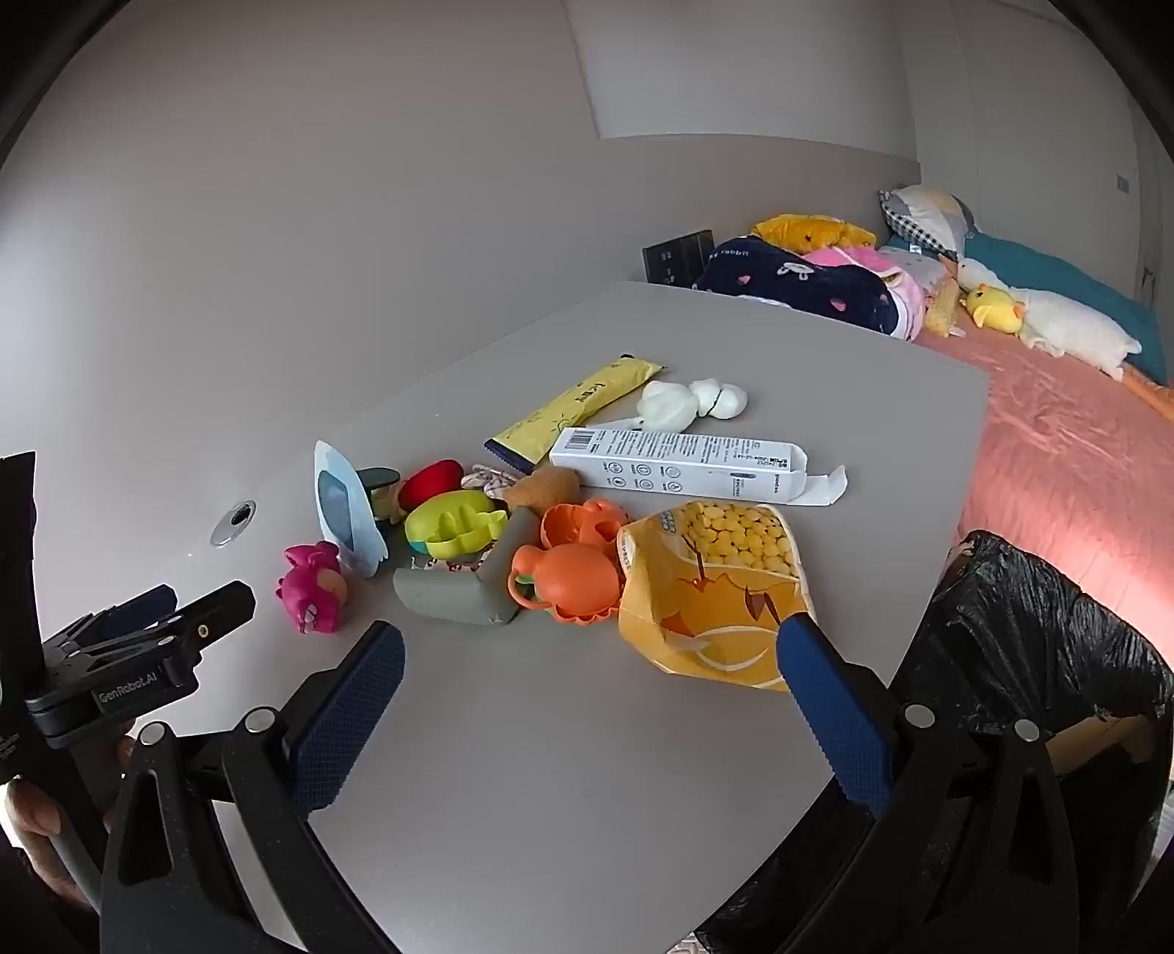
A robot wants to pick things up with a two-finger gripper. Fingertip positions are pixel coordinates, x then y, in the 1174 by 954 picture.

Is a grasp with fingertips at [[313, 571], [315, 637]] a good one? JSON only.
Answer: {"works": false, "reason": "too_narrow"}

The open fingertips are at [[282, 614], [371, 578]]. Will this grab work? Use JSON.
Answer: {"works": true}

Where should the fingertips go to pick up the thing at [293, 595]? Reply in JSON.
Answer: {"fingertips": [[286, 615], [365, 577]]}

